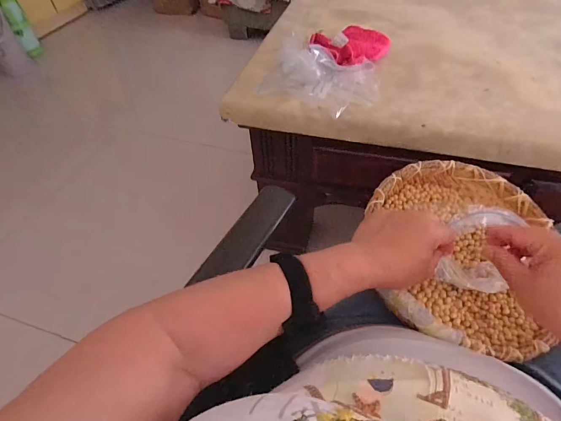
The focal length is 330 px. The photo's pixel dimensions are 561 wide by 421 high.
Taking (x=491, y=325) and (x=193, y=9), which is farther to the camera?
(x=193, y=9)

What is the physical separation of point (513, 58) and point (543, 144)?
0.851 feet

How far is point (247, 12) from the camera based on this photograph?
5.393 ft

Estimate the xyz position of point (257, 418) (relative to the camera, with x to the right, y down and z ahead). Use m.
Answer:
(-0.010, 0.093, 0.150)

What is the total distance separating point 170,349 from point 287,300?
0.315ft

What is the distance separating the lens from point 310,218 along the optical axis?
37.69 inches

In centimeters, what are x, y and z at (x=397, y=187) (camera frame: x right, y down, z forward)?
(16.0, -3.1, 45.8)

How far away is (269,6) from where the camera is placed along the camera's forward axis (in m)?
1.600

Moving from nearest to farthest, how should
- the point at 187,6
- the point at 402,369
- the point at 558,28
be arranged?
the point at 402,369, the point at 558,28, the point at 187,6

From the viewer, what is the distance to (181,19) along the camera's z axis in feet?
6.184

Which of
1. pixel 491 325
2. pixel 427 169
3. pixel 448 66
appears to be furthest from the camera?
pixel 448 66

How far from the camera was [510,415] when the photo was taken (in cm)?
20.0

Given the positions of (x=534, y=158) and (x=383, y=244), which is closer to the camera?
(x=383, y=244)

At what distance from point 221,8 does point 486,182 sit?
1625mm

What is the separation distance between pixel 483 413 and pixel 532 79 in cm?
64.5

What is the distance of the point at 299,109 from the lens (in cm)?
58.5

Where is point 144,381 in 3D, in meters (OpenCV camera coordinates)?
(-0.085, 0.107, 0.209)

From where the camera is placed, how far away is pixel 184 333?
24.0 centimetres

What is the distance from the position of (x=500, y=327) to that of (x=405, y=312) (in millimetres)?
119

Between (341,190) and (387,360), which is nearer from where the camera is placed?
(387,360)

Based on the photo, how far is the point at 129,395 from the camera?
0.647ft

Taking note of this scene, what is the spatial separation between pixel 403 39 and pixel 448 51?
96 millimetres

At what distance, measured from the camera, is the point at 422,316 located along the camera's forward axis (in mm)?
330
